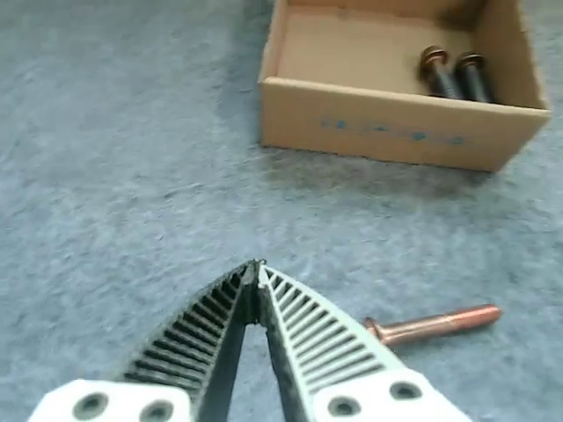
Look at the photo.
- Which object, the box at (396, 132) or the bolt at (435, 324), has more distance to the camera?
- The box is further away.
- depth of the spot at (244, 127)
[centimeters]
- The spot at (244, 127) sits about 25.4 cm away.
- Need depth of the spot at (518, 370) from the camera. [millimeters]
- It's 187 mm away.
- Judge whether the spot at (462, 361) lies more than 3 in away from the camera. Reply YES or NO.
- YES
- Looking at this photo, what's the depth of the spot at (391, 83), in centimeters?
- I'd estimate 27.3 cm.
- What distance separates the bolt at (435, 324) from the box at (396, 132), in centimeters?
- Around 10.3 cm, point to point.
